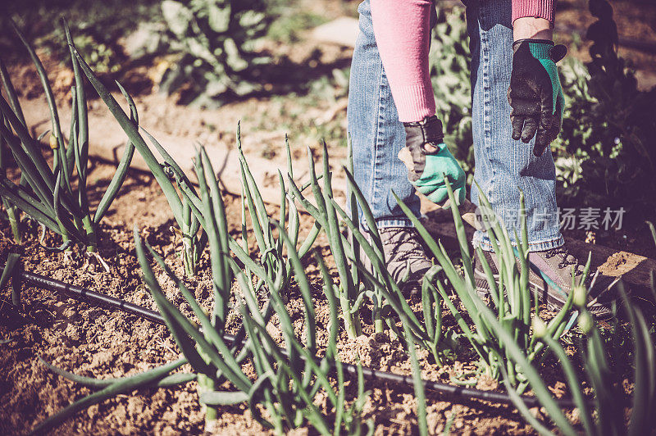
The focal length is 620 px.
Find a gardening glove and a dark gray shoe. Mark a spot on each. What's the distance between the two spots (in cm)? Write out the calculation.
Gardening glove: at (536, 92), depth: about 101.9 cm
Dark gray shoe: at (556, 274), depth: about 113.5 cm
Difference in the image plane: about 31.8 cm
Depth difference = 113.5 - 101.9 = 11.6 cm
Straight-line distance = sqrt(difference in the image plane^2 + depth difference^2) = sqrt(31.8^2 + 11.6^2) = 33.8 cm
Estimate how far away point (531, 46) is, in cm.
102.0
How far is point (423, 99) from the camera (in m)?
1.037
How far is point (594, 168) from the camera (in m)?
1.346
